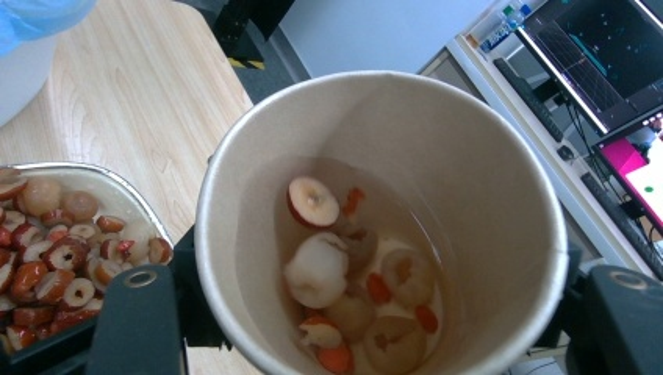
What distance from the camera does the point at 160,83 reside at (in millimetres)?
454

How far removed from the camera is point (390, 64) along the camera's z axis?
4.890ft

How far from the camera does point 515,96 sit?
1.341m

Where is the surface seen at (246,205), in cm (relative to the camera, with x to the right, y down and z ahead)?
(-2.2, 0.5, 9.1)

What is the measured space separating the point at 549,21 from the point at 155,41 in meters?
1.615

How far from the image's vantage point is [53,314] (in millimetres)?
160

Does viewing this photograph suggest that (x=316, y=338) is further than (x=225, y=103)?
No

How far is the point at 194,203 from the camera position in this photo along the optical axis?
0.393 metres

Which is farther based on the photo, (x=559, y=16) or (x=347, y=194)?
(x=559, y=16)

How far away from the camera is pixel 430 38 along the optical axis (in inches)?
53.42

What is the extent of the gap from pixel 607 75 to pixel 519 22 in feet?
1.417

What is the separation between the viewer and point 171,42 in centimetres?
50.7

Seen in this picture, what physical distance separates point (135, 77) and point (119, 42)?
0.060m

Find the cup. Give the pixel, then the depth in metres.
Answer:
(382, 227), 0.123 metres

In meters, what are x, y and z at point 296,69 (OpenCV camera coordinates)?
(-0.179, -0.635, 1.812)

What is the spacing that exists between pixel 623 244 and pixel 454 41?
93.3 cm

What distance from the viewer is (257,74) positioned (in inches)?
64.13

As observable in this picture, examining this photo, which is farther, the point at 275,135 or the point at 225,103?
the point at 225,103
